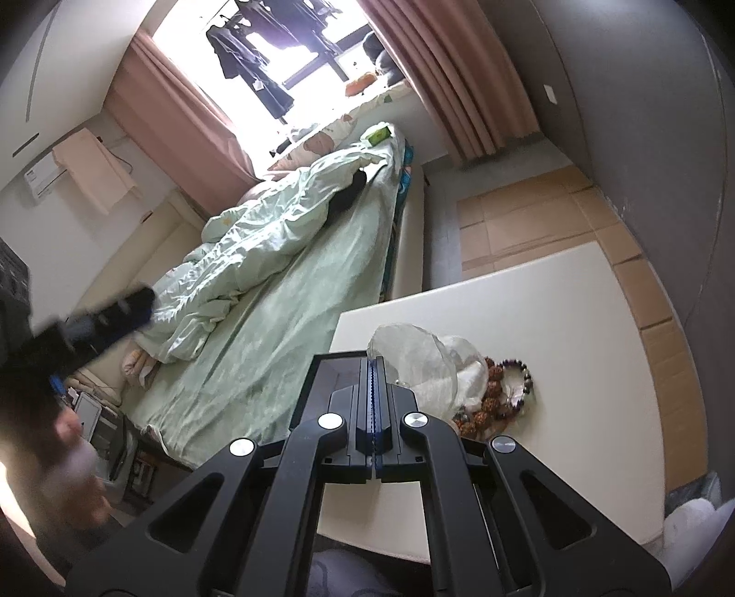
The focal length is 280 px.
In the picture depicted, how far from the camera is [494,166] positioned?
139.1 cm

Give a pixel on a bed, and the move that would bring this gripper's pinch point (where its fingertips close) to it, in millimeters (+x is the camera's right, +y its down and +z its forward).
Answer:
(285,322), offset (-188, 26, 489)

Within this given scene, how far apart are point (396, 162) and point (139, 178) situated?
2.366m

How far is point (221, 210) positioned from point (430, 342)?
248.2 centimetres

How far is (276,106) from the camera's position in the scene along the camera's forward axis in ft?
6.003

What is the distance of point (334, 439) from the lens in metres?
0.074

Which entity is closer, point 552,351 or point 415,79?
point 552,351

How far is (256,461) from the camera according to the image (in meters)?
0.064

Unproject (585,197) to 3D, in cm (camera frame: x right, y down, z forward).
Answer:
(89.6, -40.0, 86.6)

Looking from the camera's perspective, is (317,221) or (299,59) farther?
(299,59)

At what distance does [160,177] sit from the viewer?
6.473 feet

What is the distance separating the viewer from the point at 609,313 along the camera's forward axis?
0.227 m

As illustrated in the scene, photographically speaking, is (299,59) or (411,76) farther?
(299,59)

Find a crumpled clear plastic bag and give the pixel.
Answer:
(427, 358)

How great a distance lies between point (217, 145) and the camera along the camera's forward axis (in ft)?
5.191

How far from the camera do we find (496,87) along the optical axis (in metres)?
1.103

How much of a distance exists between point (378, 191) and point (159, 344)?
1.198m

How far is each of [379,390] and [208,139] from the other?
7.161 feet

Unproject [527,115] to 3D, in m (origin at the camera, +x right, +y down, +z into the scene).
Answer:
(0.904, -1.021, 1.182)
